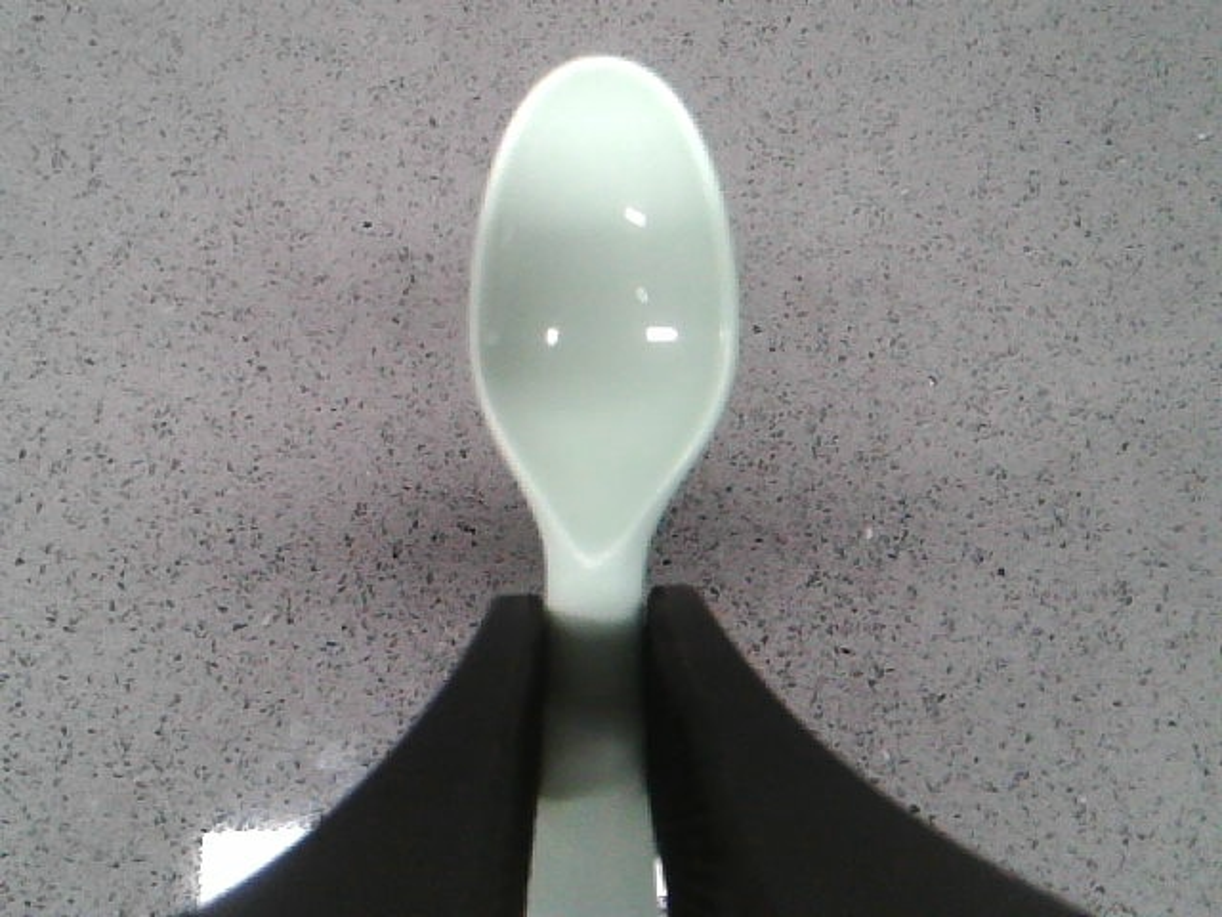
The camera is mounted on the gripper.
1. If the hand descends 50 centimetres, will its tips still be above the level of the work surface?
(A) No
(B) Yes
(A) No
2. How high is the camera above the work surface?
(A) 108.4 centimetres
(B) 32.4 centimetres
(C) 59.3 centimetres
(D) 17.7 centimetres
(B) 32.4 centimetres
